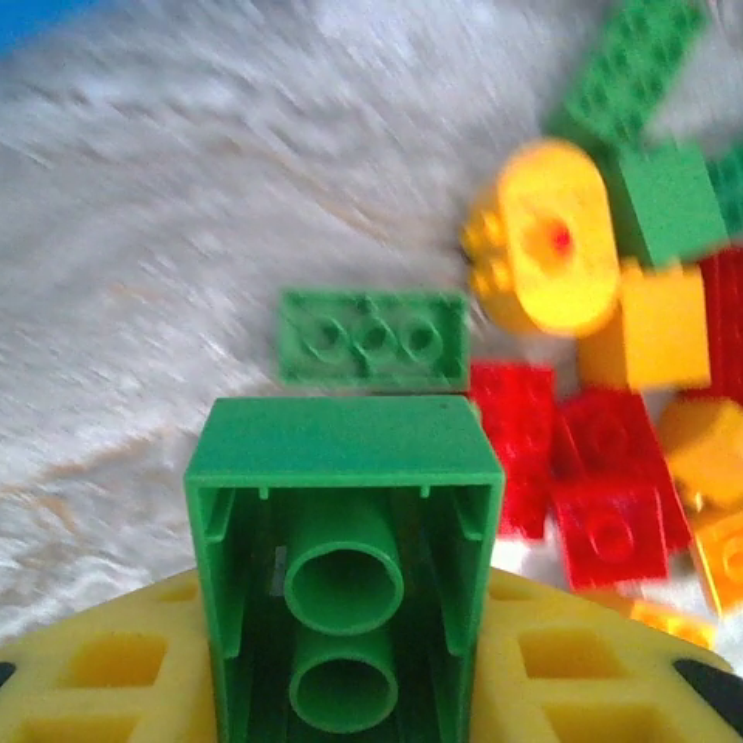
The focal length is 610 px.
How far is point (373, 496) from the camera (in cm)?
7.9
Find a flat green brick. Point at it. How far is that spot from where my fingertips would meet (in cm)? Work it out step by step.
Where the fingertips would meet: at (338, 600), depth ≈ 9.3 cm
Flat green brick: at (372, 338), depth ≈ 20.6 cm
Forward = object depth - fingertip depth = 20.6 - 9.3 = 11.3 cm
Right of the fingertips ≈ 1.3 cm
Down from the fingertips ≈ -4.7 cm
Distance = √(forward² + right² + down²) = √(11.3² + 1.3² + (-4.7)²) = 12.3 cm
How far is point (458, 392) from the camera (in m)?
0.21
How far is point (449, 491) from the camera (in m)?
0.07
